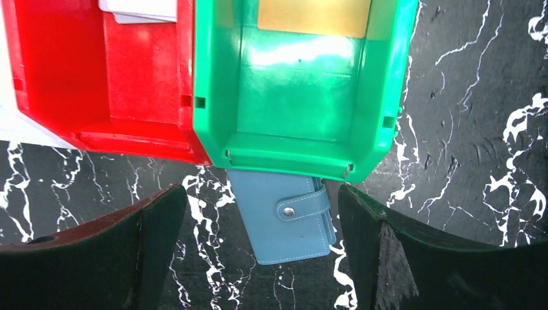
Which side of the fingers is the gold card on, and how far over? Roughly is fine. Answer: Right by 4 cm
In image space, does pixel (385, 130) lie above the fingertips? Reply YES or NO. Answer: YES
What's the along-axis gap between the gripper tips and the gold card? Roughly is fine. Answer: 14 cm
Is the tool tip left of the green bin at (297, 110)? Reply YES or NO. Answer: YES
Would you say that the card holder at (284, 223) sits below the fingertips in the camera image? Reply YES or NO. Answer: YES
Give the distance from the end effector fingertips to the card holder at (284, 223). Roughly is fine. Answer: 11 cm
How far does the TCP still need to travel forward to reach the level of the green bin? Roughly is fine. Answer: 10 cm
